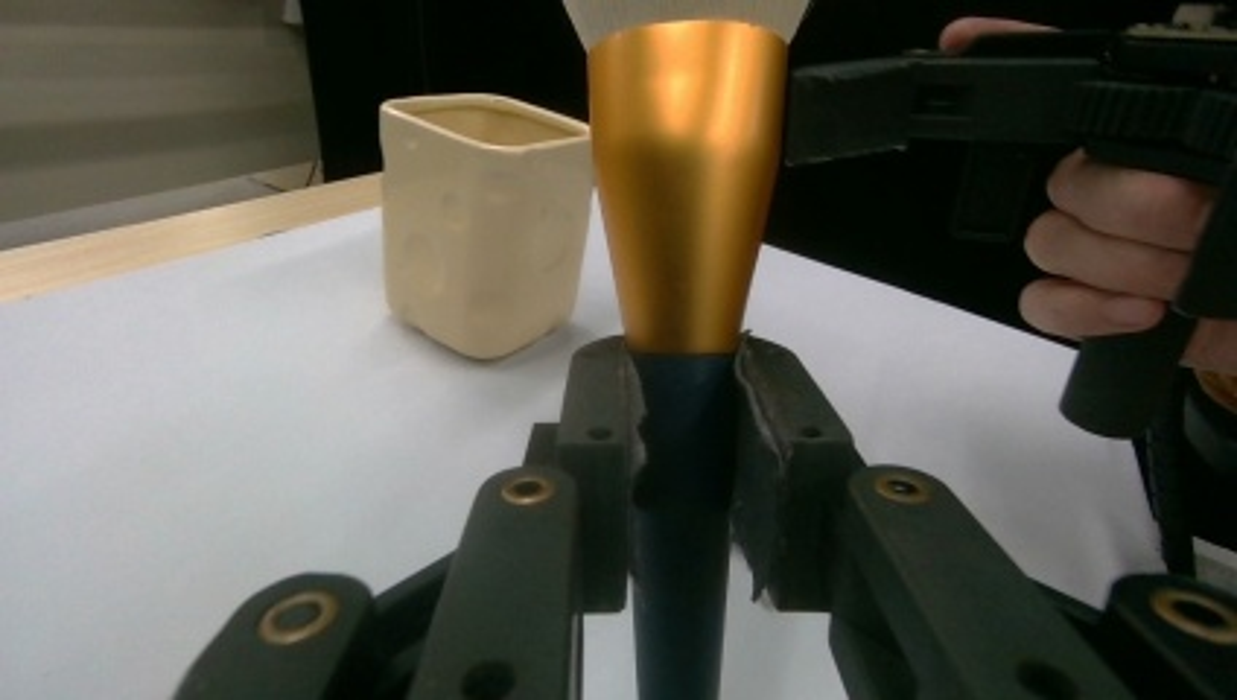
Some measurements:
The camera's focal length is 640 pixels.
[request] Counting pixel columns from the left edge, does the gold ferrule @ (684, 77) sit in a higher-numbered column than the cup @ (488, 158)?
A. yes
B. no
[reply] A
[request] If you stood behind the lens, would the cup @ (488, 158) be on your right compared to the gold ferrule @ (684, 77)?
A. yes
B. no
[reply] B
